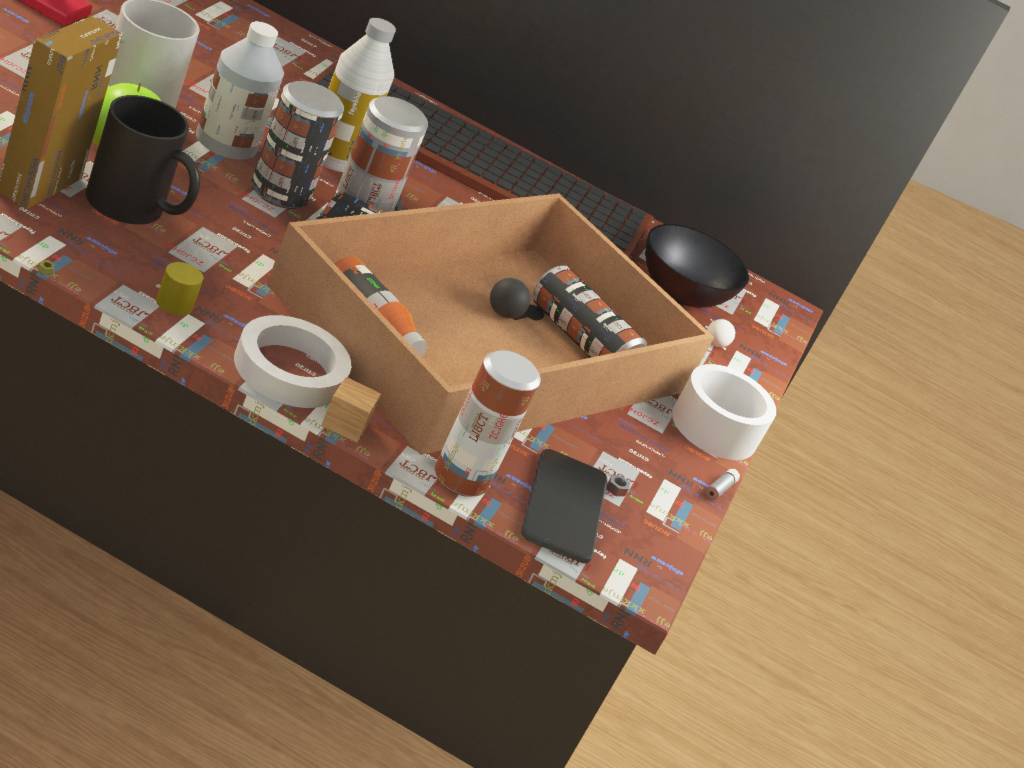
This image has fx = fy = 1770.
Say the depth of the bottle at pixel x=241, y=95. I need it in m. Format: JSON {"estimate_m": 1.87}
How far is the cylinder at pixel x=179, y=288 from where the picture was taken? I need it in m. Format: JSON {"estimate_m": 1.63}
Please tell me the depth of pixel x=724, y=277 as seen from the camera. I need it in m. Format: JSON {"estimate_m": 2.07}
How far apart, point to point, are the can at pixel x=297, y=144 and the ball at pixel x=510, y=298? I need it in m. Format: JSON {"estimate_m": 0.27}
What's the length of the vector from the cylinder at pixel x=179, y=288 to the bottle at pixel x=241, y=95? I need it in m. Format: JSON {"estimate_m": 0.32}
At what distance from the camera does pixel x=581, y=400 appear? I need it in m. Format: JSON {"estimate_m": 1.75}
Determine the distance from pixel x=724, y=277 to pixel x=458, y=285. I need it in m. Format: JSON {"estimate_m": 0.36}
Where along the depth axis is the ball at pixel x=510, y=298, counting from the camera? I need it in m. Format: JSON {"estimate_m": 1.83}
